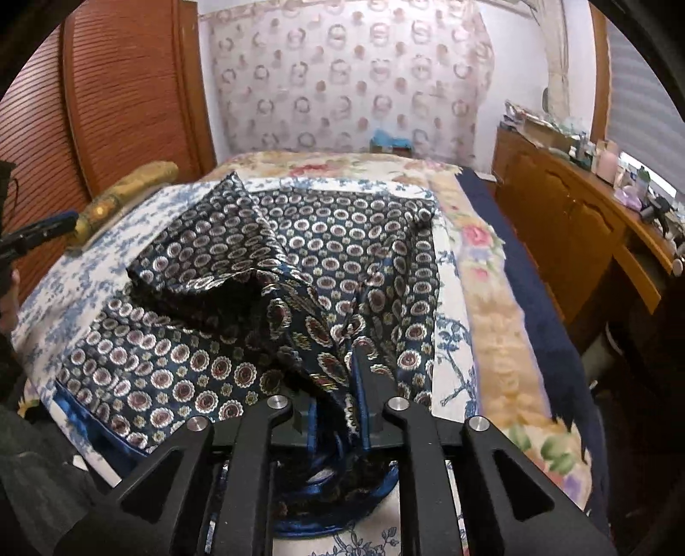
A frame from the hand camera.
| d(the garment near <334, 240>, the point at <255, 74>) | 217.9 cm |
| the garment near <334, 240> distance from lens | 25.2 cm |
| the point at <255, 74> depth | 154.0 cm |
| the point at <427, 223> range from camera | 27.3 cm |
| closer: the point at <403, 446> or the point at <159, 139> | The point at <403, 446> |
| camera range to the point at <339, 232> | 25.9 cm |
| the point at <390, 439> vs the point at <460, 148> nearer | The point at <390, 439> |
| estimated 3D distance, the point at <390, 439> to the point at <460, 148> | 219.6 cm |
